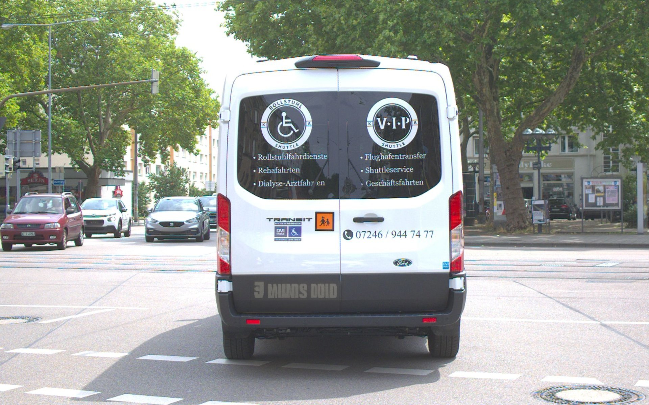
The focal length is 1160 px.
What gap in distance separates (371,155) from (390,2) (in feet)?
98.9

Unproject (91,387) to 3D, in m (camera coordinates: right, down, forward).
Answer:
(-1.75, 1.42, 8.76)

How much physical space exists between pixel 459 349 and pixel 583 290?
7002 millimetres

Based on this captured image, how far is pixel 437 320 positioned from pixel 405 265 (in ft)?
1.61

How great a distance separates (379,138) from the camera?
863 cm

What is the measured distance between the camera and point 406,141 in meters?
8.68

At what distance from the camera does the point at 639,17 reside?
39.8 meters

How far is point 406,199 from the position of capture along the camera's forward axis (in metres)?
8.65

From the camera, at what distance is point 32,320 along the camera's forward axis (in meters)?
13.6

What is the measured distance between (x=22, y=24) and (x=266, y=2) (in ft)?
65.0

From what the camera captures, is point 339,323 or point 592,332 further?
point 592,332

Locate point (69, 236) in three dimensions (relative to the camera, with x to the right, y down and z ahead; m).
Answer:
(-6.56, 0.98, 30.00)

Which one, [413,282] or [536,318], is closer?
[413,282]

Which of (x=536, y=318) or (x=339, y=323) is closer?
(x=339, y=323)

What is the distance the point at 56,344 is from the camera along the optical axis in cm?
1131

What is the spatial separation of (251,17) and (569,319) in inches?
1226

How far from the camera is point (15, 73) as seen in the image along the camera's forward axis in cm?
5997

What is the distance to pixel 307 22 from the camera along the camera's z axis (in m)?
42.0

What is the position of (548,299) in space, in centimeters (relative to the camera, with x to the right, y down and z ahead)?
(291, 129, 1492)

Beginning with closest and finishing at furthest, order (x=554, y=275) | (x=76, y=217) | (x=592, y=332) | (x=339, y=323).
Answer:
(x=339, y=323)
(x=592, y=332)
(x=554, y=275)
(x=76, y=217)

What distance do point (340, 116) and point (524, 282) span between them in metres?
9.48

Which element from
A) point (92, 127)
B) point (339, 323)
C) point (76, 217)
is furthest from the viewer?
point (92, 127)

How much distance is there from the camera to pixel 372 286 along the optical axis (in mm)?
8556
